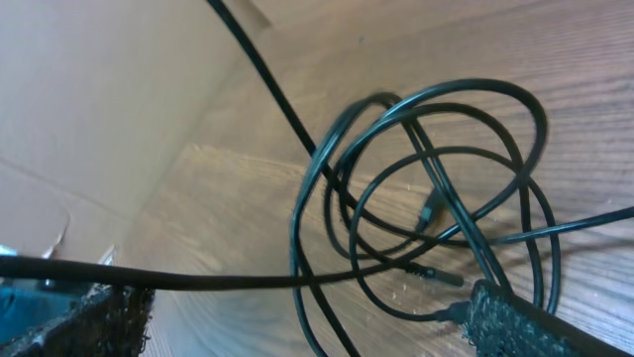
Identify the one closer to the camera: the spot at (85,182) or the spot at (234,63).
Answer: spot at (85,182)
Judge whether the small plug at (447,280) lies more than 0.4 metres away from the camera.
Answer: No
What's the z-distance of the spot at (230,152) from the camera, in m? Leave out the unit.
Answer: 0.597
